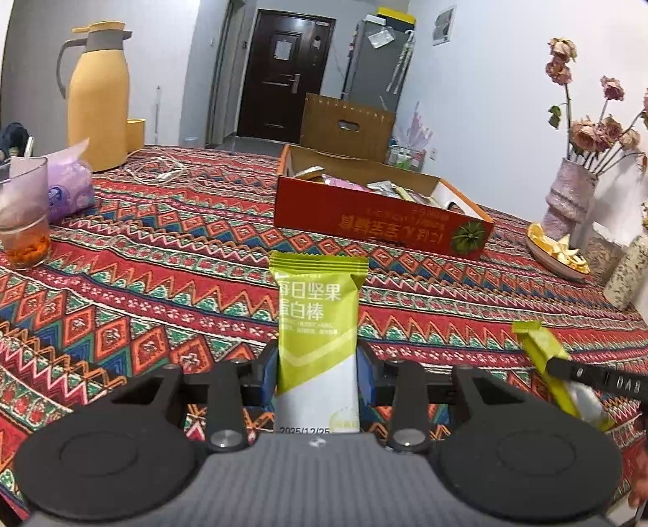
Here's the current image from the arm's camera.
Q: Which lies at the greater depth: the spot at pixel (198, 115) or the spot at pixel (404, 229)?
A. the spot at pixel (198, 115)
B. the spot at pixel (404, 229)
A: A. the spot at pixel (198, 115)
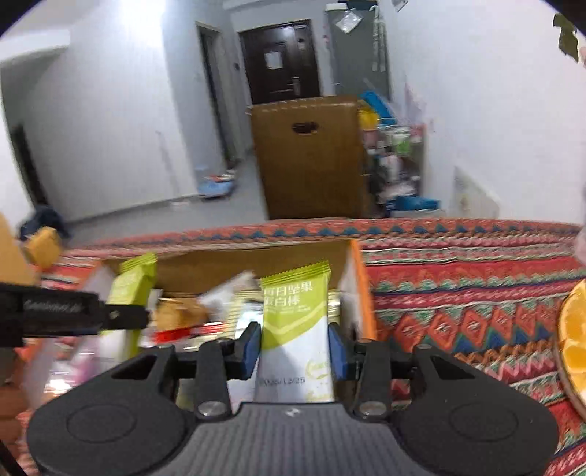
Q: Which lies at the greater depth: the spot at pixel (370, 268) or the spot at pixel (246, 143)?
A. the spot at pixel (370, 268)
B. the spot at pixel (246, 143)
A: B. the spot at pixel (246, 143)
